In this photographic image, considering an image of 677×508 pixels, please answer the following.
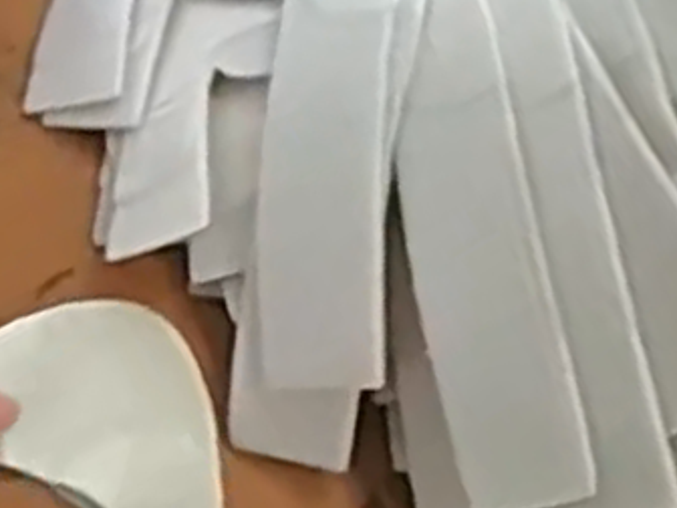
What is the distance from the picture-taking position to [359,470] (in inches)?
24.20

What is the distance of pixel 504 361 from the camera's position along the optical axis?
1.833 feet

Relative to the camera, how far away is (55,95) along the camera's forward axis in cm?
67.4

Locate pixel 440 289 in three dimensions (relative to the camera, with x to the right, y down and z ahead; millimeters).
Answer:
(41, 14, 575)

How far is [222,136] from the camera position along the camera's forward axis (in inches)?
25.41

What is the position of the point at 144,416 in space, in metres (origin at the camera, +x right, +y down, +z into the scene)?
(-0.086, 0.072, 0.617)

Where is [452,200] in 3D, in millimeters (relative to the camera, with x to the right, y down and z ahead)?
(46, -22, 581)

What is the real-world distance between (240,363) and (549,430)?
14.3cm

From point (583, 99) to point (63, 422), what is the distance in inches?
10.29

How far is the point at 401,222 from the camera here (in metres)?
0.589

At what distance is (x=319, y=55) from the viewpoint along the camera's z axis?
62.4 cm

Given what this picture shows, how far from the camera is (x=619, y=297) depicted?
539 mm

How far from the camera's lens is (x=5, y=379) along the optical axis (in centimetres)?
61.8

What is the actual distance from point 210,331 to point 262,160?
0.081 m

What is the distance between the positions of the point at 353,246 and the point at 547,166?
0.088 m

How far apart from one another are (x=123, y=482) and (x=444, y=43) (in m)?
0.235

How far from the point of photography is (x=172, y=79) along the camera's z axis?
660 millimetres
